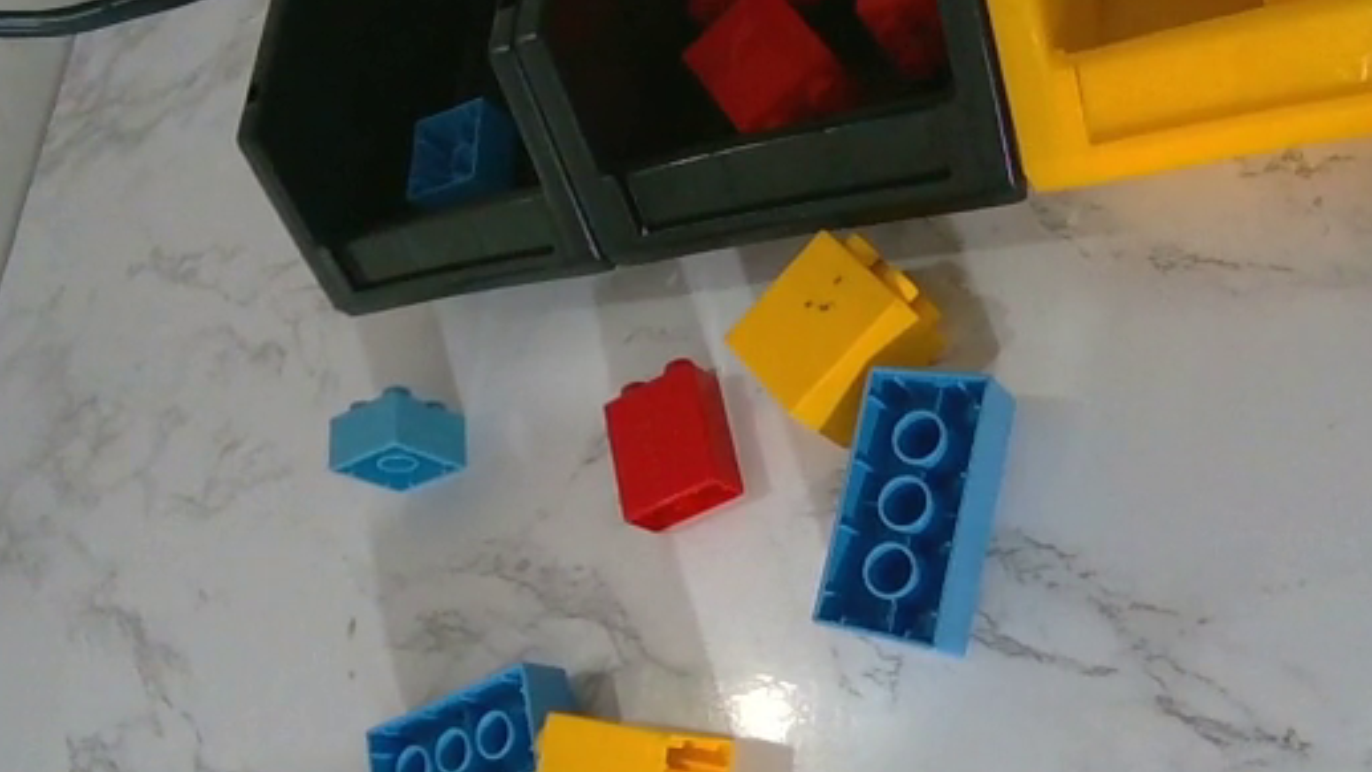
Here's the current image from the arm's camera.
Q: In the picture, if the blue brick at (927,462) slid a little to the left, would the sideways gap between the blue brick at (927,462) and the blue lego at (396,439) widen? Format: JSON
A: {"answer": "no"}
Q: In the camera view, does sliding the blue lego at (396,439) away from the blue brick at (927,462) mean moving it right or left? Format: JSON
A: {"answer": "left"}
